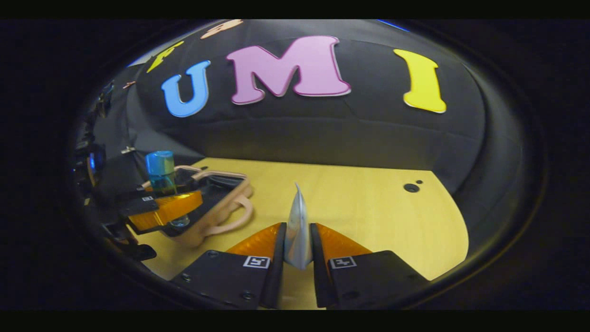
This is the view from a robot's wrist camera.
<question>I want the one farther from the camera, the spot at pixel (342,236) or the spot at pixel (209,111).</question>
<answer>The spot at pixel (209,111).</answer>
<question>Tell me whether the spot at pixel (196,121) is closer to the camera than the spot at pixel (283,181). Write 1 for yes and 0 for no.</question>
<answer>0</answer>
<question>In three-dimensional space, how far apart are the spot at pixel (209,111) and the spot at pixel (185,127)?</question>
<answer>0.259 m.</answer>
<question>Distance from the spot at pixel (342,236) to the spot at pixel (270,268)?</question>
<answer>0.070 m.</answer>
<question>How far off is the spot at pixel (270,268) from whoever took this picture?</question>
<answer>0.058 m.</answer>
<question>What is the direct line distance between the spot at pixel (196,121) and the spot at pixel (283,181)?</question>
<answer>0.541 m.</answer>
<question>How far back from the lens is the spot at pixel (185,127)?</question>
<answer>0.562 m.</answer>
